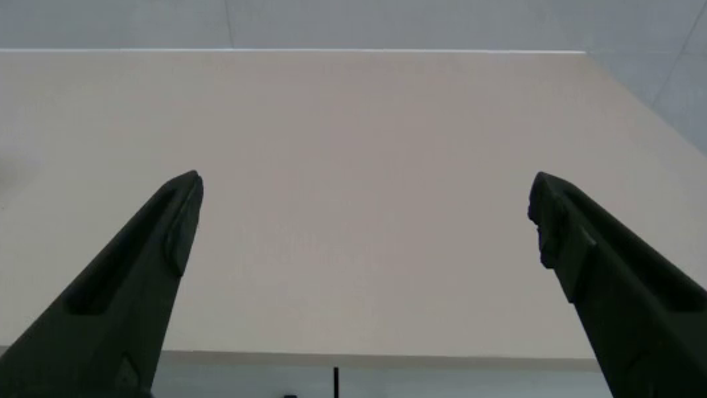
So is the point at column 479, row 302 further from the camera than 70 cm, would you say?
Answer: no
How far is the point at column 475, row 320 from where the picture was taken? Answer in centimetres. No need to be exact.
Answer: 33
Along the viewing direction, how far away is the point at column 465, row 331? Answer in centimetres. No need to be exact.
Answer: 32
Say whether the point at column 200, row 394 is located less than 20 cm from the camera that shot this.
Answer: no
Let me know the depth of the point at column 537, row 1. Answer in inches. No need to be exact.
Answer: 28
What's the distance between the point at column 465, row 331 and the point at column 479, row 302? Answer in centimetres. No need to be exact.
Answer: 3
